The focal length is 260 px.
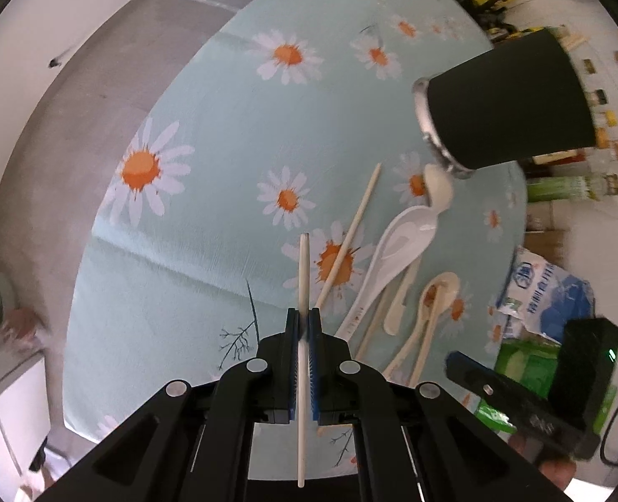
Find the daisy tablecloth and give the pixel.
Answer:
[203, 241]

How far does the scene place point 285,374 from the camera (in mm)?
79

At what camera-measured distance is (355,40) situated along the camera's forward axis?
0.588 ft

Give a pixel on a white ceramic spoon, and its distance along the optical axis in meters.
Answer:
(399, 244), 0.173 meters

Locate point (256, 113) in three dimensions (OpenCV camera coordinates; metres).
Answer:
(-0.033, -0.088, 0.146)

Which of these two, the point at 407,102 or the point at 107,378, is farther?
the point at 407,102

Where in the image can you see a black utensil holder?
(507, 103)

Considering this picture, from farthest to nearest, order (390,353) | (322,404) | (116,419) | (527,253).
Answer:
(527,253) → (390,353) → (116,419) → (322,404)

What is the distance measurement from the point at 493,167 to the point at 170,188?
1.208ft

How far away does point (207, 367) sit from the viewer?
0.134 meters

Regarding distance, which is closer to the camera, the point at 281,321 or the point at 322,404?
the point at 322,404

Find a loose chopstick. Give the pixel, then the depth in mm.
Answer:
(350, 236), 171 mm

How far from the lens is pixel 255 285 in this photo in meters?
0.147

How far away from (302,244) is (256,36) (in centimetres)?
16.5

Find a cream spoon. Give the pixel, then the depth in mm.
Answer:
[440, 296], 200 mm

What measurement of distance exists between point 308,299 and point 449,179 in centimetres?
19.5

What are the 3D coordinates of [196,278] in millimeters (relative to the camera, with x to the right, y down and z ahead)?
(-63, 15, 133)

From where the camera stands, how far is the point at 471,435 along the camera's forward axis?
0.045m

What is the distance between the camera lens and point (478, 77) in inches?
5.58

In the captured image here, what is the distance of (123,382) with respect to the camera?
0.364ft

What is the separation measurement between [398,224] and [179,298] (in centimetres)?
14.4

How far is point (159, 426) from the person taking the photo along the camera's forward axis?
0.159 ft

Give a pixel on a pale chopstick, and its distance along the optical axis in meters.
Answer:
(304, 274), 0.130 meters
